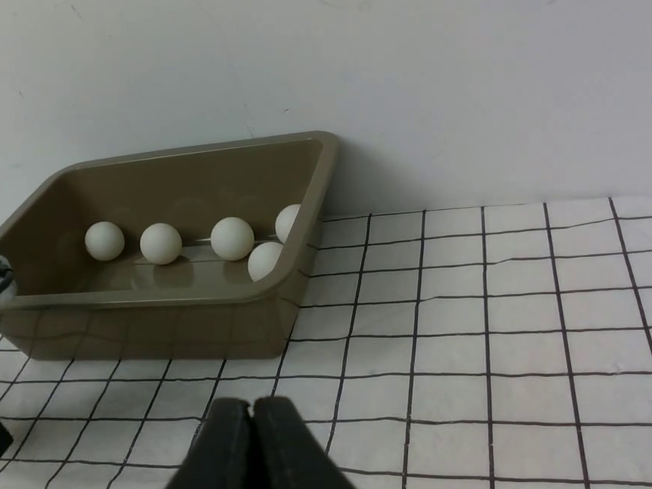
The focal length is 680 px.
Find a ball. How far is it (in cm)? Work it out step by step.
Position in the image: (233, 235)
Endpoints: (232, 217), (232, 260)
Size in pixels = 260 - 217 = 43 px
Real size: about 3.9 cm
Distance = focal length * real size / size in pixels = 680 * 3.9 / 43 = 61.7 cm
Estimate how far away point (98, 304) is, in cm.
48.5
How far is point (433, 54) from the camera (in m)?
0.530
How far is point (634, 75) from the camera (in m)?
0.496
